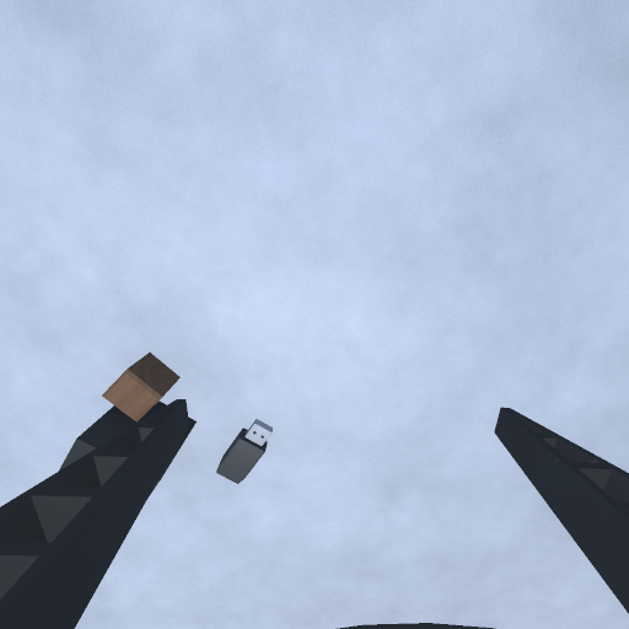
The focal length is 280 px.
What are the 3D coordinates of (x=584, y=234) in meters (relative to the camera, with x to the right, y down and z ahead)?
(0.135, -0.041, 0.138)

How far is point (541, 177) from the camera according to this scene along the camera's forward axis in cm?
13.1

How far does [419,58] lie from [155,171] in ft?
0.423

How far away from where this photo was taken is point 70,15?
11.3 centimetres

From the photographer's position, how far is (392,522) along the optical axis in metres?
0.198

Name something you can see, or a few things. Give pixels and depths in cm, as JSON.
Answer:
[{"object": "cube", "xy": [141, 386], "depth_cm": 14.1}, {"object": "plug", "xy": [245, 451], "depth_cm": 16.8}]

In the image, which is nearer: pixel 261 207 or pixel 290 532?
pixel 261 207

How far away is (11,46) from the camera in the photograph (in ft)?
0.382

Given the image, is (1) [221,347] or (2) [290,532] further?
(2) [290,532]

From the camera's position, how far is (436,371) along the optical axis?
0.162 metres

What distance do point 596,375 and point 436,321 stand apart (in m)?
0.101

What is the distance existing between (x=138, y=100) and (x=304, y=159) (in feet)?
0.255

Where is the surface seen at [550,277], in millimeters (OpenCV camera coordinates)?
(123, -20, 145)

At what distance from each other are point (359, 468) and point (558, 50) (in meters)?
0.235

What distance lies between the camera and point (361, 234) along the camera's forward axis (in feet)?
0.456

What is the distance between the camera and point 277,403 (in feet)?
0.556

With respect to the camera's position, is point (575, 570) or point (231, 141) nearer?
point (231, 141)

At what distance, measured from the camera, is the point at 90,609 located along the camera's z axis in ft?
0.748
